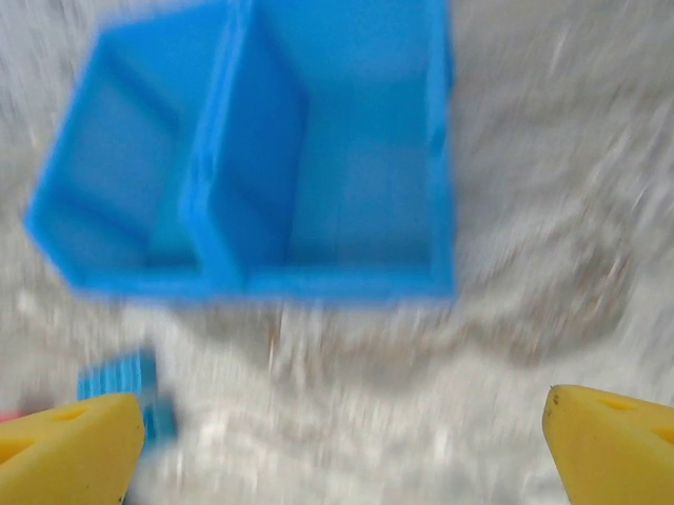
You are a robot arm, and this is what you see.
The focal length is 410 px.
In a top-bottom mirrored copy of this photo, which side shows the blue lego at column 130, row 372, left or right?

left

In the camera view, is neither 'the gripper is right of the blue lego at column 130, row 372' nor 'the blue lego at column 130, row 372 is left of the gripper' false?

yes

